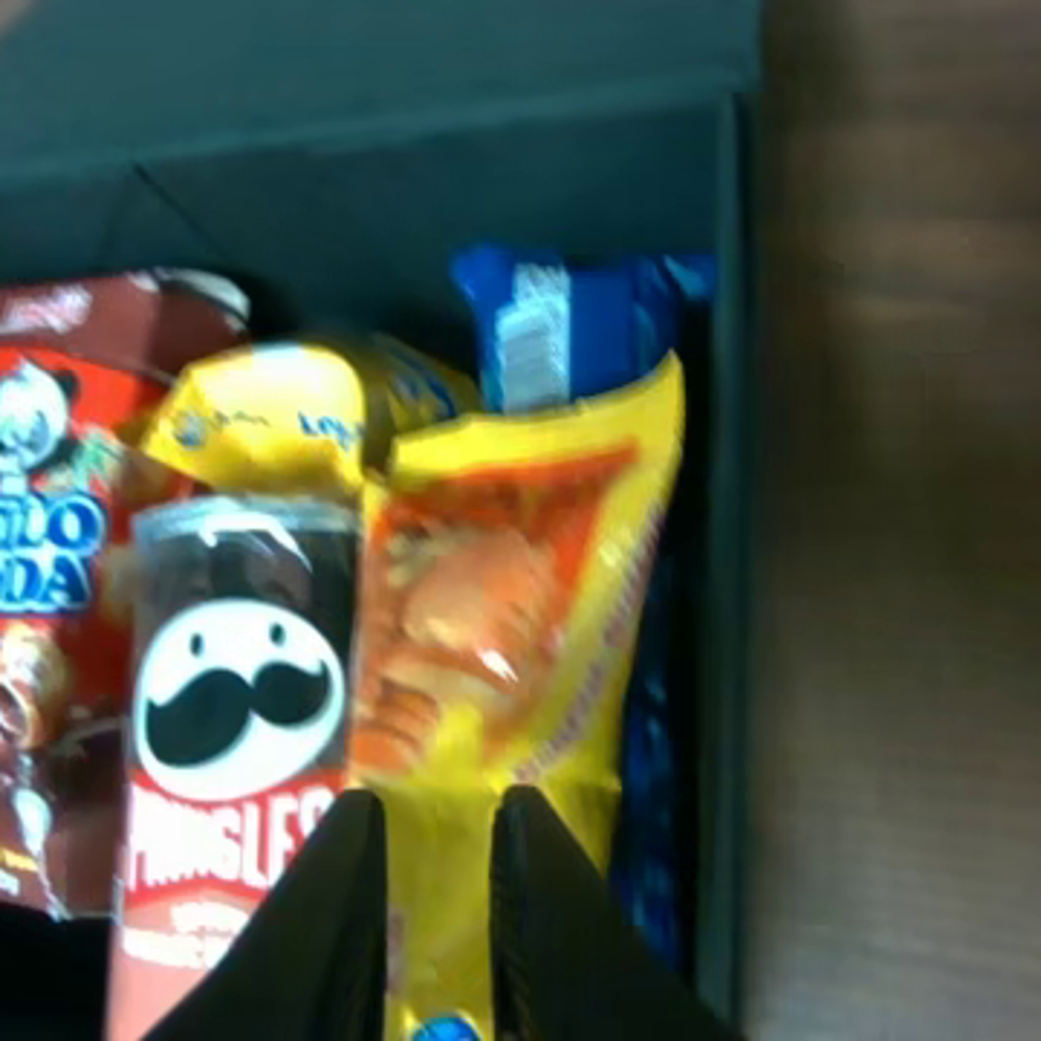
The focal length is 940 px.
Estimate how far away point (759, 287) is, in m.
0.224
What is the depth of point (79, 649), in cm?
20.0
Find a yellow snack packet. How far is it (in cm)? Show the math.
Location: (516, 507)
Edge pixels: (355, 666), (620, 713)
Span in the image = sqrt((620 - 355)**2 + (713 - 666)**2) = 269 px
Actual span ~ 4.1 cm
Distance from the camera = focal length * actual span / span in the image = 940 * 4.1 / 269 = 14.3 cm
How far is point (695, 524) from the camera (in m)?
0.173
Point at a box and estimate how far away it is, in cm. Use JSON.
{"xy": [299, 143], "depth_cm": 18.0}
